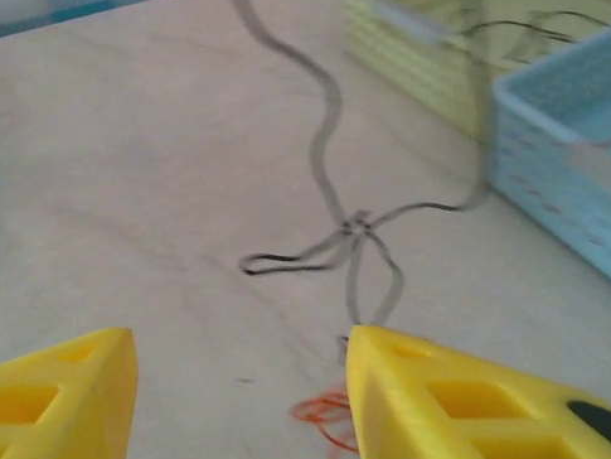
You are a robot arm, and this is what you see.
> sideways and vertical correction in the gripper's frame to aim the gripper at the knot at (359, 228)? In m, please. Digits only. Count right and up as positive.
(+0.086, -0.121)
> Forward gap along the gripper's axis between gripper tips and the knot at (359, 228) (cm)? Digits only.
22.7
